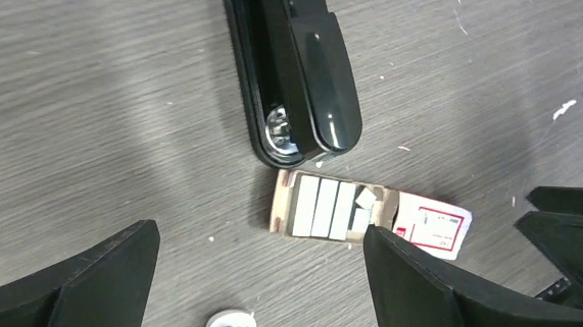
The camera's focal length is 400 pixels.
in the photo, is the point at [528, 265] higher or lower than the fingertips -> lower
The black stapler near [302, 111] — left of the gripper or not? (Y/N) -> N
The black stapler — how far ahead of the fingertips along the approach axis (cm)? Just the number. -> 5.8
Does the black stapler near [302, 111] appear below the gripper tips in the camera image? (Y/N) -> N
